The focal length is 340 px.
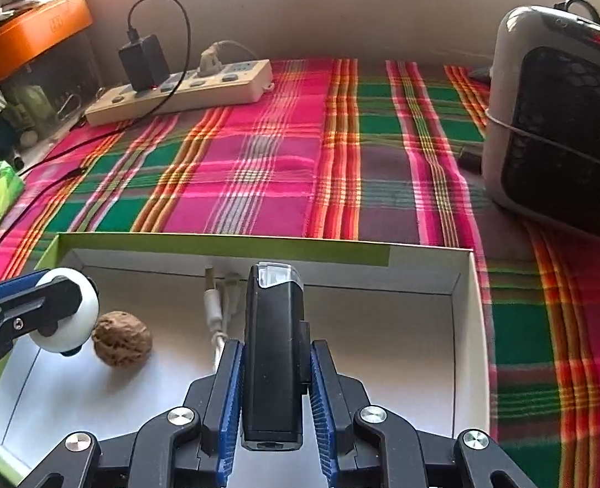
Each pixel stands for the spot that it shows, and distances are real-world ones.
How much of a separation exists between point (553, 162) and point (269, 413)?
18.7cm

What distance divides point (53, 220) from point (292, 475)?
29.0 centimetres

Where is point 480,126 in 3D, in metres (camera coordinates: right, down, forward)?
(0.167, -0.108, 0.269)

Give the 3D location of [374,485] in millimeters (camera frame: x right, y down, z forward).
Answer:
(18, 54, 62)

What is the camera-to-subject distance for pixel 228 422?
0.075 metres

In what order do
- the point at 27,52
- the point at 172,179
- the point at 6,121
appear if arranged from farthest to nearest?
1. the point at 6,121
2. the point at 27,52
3. the point at 172,179

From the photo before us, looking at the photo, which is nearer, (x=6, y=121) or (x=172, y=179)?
(x=172, y=179)

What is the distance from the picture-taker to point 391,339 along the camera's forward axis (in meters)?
0.150

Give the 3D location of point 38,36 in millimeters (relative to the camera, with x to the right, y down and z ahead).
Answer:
(-369, -315, 318)

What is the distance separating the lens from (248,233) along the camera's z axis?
207 millimetres

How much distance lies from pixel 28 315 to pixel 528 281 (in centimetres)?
25.1

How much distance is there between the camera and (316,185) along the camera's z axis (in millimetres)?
231

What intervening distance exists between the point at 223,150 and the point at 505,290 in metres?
0.234

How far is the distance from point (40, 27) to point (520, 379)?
0.641 metres

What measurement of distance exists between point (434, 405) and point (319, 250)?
0.086m

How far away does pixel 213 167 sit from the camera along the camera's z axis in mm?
261

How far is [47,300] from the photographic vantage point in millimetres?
124

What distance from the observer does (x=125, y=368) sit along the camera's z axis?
0.501 feet

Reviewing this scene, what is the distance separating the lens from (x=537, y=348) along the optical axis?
0.444 feet

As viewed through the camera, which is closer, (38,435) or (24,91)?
(38,435)

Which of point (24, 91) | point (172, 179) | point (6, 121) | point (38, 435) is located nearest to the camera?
point (38, 435)

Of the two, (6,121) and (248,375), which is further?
(6,121)

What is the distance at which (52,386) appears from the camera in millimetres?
146
